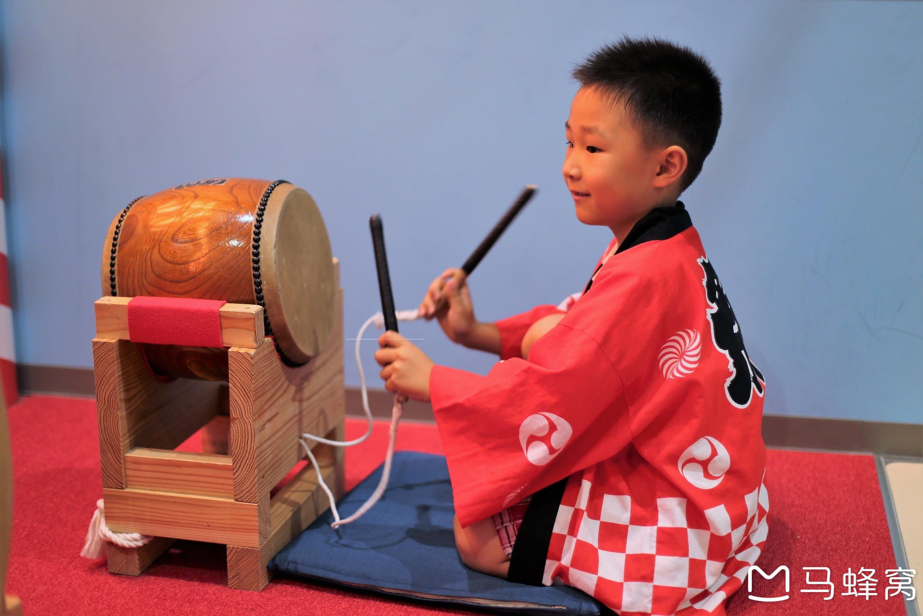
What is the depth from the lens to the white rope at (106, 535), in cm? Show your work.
Edges: (96, 501), (148, 541)
Actual size parallel to the image plane ≈ 10.7 cm
Apparent size = √((148 - 96)² + (541 - 501)²) = 66 px
Focal length ≈ 740 px
Distance from the camera = focal length × actual size / apparent size = 740 × 10.7 / 66 = 120.0 cm
